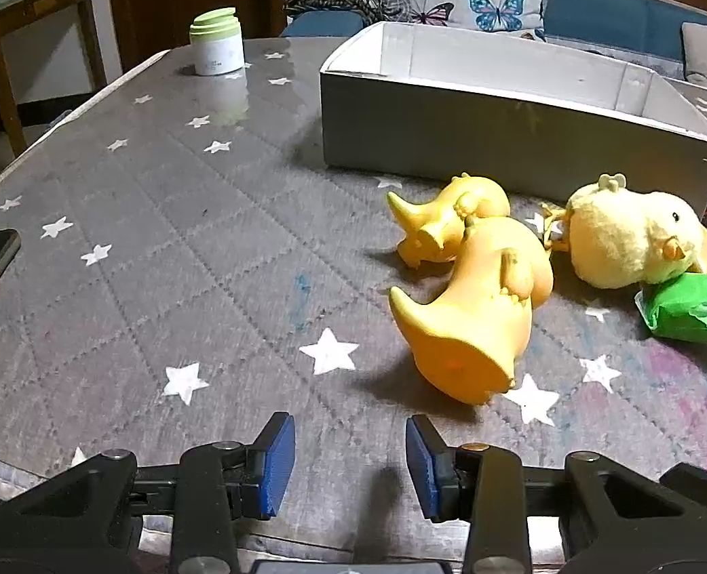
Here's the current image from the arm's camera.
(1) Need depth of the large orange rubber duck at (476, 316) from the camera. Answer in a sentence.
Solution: The range from the camera to the large orange rubber duck at (476, 316) is 18.5 cm.
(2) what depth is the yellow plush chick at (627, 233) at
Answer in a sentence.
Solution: The depth of the yellow plush chick at (627, 233) is 22.0 cm.
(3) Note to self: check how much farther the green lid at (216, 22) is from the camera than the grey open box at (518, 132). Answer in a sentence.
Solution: With the grey open box at (518, 132) set to zero depth, the green lid at (216, 22) sits at 22.2 cm.
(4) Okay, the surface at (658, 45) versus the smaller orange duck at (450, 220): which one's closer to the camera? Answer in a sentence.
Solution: In the comparison between the surface at (658, 45) and the smaller orange duck at (450, 220), the closer to the camera is the smaller orange duck at (450, 220).
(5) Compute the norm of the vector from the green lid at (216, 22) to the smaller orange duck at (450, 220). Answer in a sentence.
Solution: From the green lid at (216, 22) to the smaller orange duck at (450, 220) it is 43.8 cm.
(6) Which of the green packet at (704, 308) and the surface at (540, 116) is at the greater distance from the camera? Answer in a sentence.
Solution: Checking the green packet at (704, 308) against the surface at (540, 116), the farther from the camera turns out to be the surface at (540, 116).
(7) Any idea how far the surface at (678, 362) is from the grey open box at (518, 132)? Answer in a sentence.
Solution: Measured point to point, the surface at (678, 362) and the grey open box at (518, 132) are 16.6 cm apart.
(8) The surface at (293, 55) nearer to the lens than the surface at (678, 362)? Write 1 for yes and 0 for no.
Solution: 0
